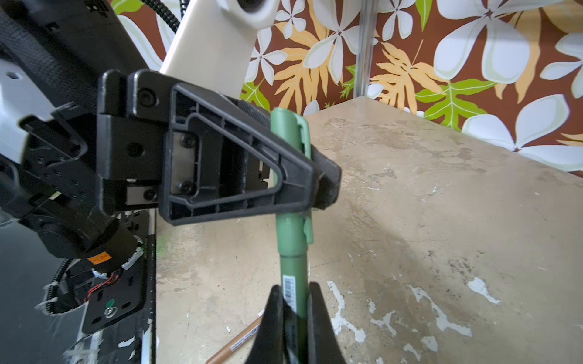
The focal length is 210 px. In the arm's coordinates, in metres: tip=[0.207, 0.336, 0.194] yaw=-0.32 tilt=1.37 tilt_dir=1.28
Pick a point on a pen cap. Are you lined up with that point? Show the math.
Pen cap: pixel (289, 229)
Going straight down, the gripper lands at: (288, 297)
Error right in the image: about 0.004 m
Error up in the image: about 0.010 m
Image right, in the arm's axes = (cos(yaw), sin(yaw)) = (cos(-0.32), sin(-0.32)) = (0.949, -0.315)
Image up, in the arm's axes = (-sin(yaw), cos(yaw)) = (0.315, 0.949)
Move = error right * image right + error up * image up = 0.004 * (0.949, -0.315) + 0.010 * (0.315, 0.949) = (0.007, 0.008) m
Goal = tip + move = (0.207, 0.336) + (0.007, 0.008) = (0.214, 0.344) m
Length of the move = sqrt(0.007^2 + 0.008^2) = 0.011 m
Lined up (within 0.02 m)? 0.011 < 0.02, so yes
